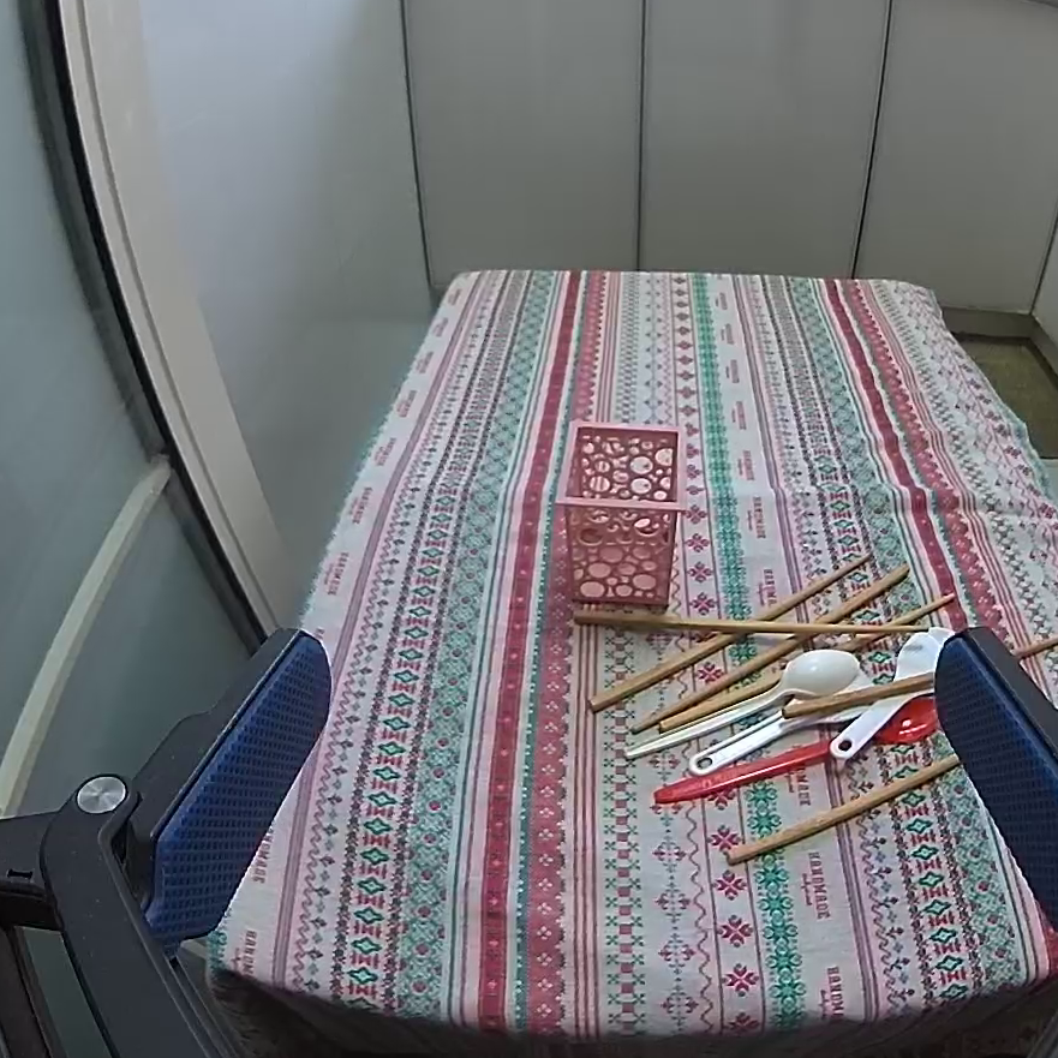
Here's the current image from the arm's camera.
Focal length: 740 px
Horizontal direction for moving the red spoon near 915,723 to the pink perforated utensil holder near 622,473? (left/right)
Left.
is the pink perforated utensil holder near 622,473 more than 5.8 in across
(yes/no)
No.
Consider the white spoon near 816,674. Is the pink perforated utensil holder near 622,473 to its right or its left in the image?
Left.
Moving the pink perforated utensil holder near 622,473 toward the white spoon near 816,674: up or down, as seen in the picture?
Down.
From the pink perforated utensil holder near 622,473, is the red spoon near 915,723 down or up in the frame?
Down.
